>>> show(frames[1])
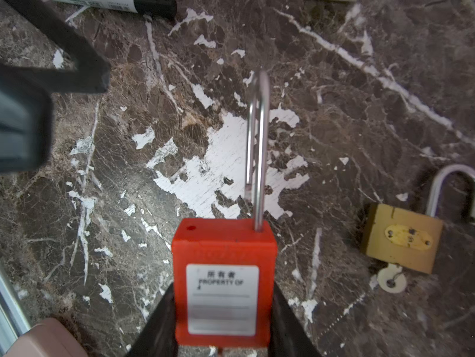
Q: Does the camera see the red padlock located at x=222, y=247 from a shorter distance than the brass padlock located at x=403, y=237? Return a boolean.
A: True
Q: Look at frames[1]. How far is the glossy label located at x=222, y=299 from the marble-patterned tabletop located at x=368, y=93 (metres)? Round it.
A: ~0.19 m
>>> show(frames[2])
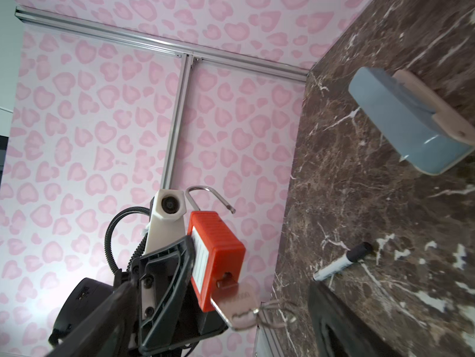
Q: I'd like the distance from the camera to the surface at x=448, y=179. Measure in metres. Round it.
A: The surface at x=448, y=179 sits about 0.22 m away.
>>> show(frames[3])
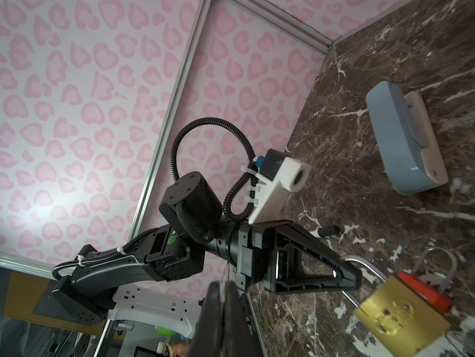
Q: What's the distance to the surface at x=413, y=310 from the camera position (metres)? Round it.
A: Somewhere near 0.16 m.
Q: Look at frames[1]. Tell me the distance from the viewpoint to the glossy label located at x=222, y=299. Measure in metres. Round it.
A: About 0.07 m.
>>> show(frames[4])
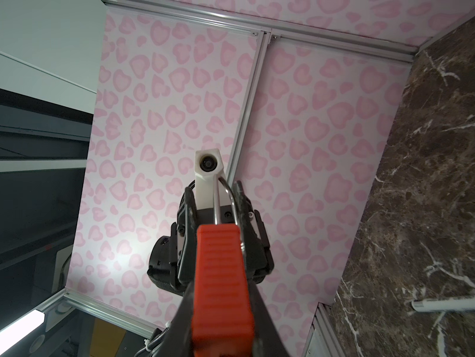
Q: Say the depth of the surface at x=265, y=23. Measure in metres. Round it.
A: It's 0.59 m away.
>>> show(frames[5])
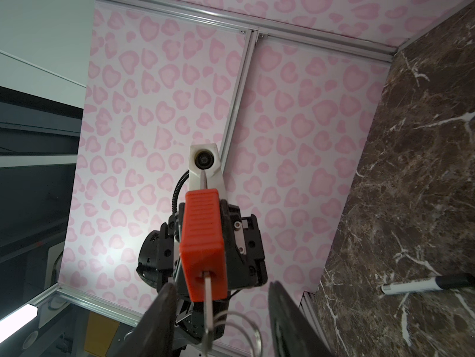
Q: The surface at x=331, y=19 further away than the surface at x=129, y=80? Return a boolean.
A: False
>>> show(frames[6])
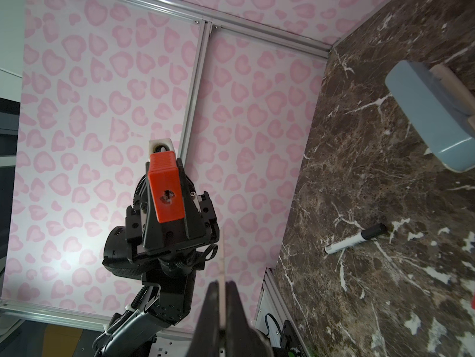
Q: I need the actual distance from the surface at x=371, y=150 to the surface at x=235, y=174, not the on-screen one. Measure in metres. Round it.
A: Somewhere around 0.41 m.
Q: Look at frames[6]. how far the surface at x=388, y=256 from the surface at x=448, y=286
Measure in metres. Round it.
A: approx 0.08 m
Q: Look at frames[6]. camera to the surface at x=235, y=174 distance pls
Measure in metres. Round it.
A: Somewhere near 0.72 m.
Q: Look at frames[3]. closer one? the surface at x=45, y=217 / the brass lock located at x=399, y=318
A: The closer one is the brass lock located at x=399, y=318.
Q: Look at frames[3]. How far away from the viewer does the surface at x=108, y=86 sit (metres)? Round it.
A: 0.60 m or so.
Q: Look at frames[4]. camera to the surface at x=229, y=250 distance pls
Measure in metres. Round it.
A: Around 0.09 m.
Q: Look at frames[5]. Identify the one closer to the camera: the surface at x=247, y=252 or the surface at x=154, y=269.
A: The surface at x=247, y=252 is nearer the lens.
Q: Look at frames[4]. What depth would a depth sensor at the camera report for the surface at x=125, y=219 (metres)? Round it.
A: I'd estimate 0.72 m.
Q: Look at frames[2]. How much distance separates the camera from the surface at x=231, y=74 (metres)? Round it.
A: That's 0.69 m.
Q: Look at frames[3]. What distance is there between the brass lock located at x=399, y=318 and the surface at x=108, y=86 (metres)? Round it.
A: Straight line: 0.79 m.
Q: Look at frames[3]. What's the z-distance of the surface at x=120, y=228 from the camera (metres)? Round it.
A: I'd estimate 0.71 m.
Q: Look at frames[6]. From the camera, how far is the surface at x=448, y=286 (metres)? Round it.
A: That's 0.25 m.
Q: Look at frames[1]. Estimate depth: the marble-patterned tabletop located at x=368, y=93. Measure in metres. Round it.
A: 0.18 m from the camera.
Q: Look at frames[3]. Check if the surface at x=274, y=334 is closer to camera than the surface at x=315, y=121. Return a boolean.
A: True
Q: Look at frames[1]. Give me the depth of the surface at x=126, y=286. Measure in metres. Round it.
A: It's about 0.18 m away.
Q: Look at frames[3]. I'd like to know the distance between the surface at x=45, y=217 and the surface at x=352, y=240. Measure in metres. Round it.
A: The distance is about 0.93 m.
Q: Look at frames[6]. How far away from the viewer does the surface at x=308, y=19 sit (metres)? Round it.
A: Depth: 0.58 m.
